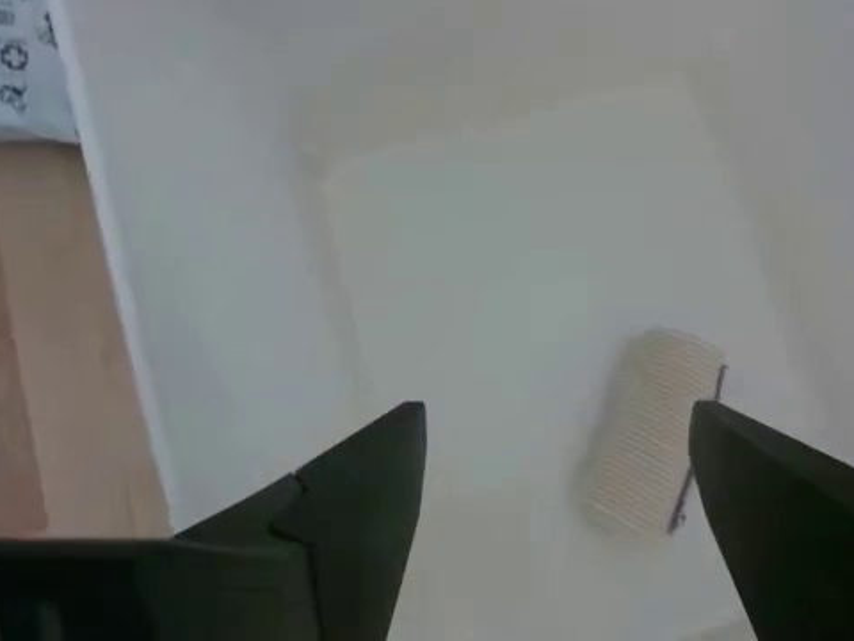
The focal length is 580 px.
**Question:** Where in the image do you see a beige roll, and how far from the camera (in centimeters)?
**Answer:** x=648, y=433, 30.6 centimeters

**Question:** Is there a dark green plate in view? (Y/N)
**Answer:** N.

